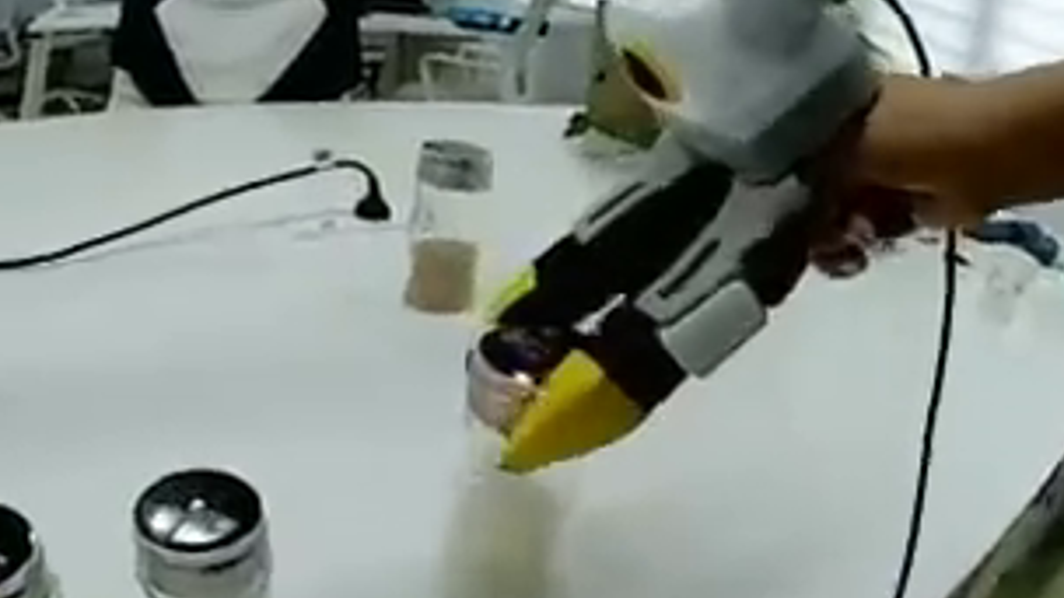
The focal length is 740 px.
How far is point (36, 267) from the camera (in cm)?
54.8
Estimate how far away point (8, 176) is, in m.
0.742
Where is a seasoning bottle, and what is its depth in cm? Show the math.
Location: (449, 173)
Edge pixels: (436, 313), (459, 140)
Span in the image = sqrt((459 - 436)^2 + (313 - 140)^2) = 175 px
Physical span: about 13.3 cm
Depth = focal length * physical span / span in the image = 740 * 13.3 / 175 = 56.2 cm
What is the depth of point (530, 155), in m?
1.082
